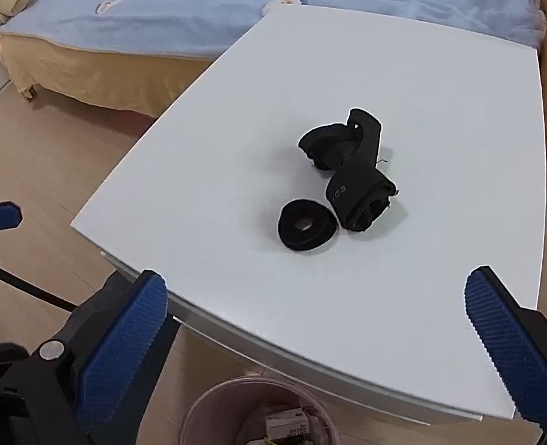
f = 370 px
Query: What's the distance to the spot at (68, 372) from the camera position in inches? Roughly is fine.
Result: 3 inches
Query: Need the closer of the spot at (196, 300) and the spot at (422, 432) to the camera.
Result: the spot at (196, 300)
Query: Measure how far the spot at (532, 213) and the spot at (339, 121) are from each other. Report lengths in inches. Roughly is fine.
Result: 7 inches
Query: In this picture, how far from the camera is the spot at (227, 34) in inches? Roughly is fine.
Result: 22 inches
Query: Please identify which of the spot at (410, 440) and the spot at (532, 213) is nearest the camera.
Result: the spot at (532, 213)
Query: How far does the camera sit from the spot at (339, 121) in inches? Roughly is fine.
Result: 11 inches
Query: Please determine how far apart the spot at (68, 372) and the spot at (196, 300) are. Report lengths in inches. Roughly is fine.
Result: 6 inches
